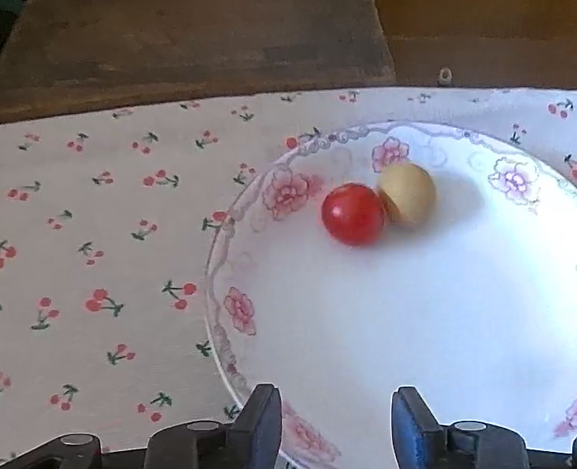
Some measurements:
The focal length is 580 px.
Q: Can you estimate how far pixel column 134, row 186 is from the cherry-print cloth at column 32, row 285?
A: 0.078 meters.
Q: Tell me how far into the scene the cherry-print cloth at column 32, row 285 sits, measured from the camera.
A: 0.270 meters.
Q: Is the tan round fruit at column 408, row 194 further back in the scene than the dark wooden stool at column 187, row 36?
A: No.
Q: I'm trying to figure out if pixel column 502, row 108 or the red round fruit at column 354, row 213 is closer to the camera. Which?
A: The red round fruit at column 354, row 213.
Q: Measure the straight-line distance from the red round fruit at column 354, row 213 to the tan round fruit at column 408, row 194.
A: 0.028 meters.
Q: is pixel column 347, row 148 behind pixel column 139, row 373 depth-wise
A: Yes.
